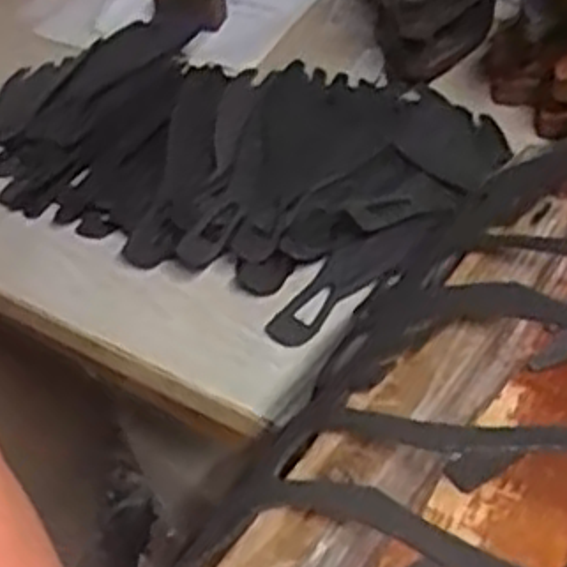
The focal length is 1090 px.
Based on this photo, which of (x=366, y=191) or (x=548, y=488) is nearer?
(x=548, y=488)

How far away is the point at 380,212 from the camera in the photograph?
2.720 ft

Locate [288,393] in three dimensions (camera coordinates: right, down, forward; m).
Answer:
(0.003, 0.073, 0.720)

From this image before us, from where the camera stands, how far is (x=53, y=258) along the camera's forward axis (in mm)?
842

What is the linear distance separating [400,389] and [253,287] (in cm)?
36.7

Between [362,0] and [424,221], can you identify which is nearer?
[424,221]

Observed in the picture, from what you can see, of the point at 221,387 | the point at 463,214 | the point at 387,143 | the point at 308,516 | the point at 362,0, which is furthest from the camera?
the point at 362,0

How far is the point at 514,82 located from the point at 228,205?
0.958 ft

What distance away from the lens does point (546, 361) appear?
48.0 cm

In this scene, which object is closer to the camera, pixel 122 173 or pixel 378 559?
pixel 378 559

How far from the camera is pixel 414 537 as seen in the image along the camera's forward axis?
0.370 m

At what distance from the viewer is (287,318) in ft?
2.518

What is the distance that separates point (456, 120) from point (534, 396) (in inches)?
19.46

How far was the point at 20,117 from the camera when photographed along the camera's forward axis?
937 millimetres

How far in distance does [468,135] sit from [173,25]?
32.4 cm

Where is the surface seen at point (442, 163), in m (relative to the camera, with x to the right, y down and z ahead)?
(0.123, -0.093, 0.854)

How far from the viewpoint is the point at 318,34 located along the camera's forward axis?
114.5cm

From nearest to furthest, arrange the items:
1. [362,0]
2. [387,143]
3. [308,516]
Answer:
[308,516], [387,143], [362,0]

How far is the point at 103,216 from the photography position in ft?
2.810

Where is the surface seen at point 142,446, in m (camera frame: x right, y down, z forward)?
(-0.160, 0.184, 1.218)

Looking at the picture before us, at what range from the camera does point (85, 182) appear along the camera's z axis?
0.902 m

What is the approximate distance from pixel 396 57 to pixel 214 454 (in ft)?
1.539

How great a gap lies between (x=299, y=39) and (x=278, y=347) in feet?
1.672
